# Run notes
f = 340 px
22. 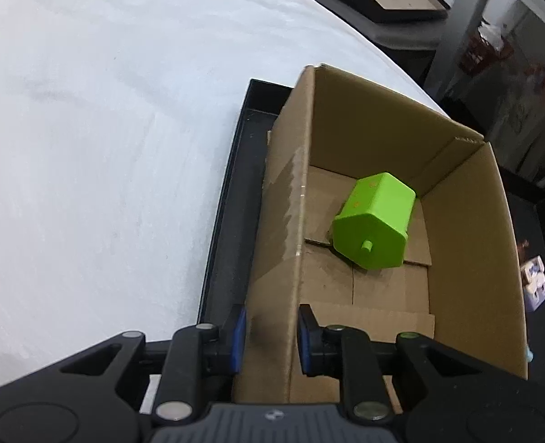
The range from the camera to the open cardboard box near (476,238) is 20.0 centimeters.
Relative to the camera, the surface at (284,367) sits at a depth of 10.7 centimeters.
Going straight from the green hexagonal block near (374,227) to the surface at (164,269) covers 13.3 centimeters.
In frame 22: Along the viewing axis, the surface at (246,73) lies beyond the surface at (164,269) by 10.4 centimeters.
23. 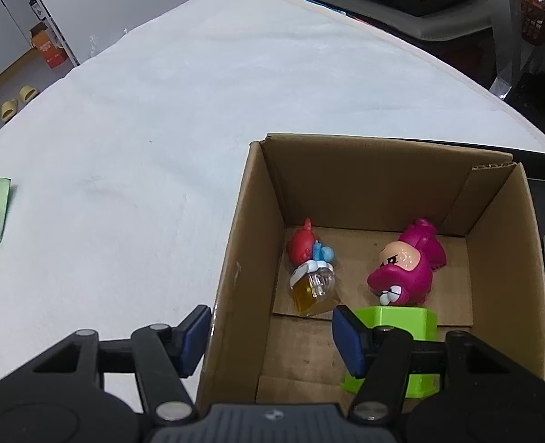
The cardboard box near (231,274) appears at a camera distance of 14.4 centimeters.
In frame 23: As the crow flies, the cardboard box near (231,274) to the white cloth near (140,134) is 26.6 centimeters.
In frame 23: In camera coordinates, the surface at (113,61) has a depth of 46.1 centimeters.
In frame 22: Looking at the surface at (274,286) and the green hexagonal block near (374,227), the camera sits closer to the surface at (274,286).
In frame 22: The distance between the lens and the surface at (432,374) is 6.8 centimeters.
